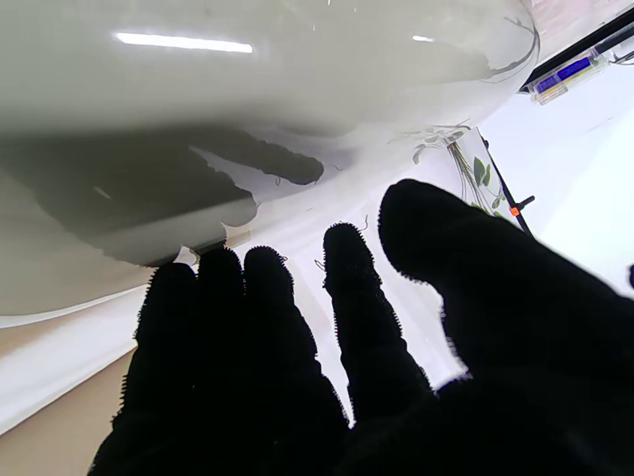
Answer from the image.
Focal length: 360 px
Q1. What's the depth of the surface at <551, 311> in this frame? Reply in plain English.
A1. The surface at <551, 311> is at a depth of 5.8 centimetres.

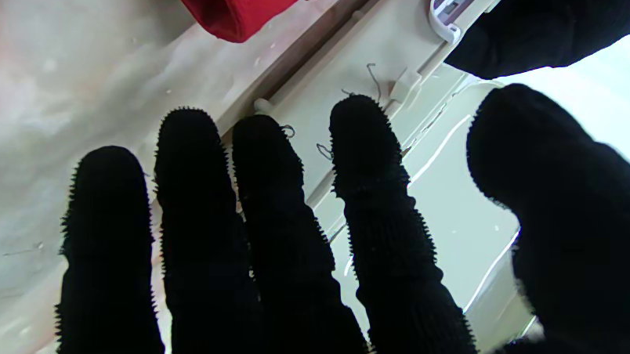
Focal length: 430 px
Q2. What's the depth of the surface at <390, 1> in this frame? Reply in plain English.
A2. The surface at <390, 1> is at a depth of 22.5 centimetres.

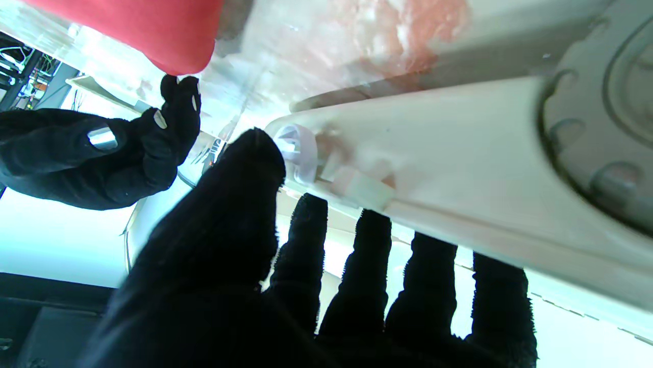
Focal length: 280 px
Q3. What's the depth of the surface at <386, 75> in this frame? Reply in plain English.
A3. The surface at <386, 75> is at a depth of 13.9 centimetres.

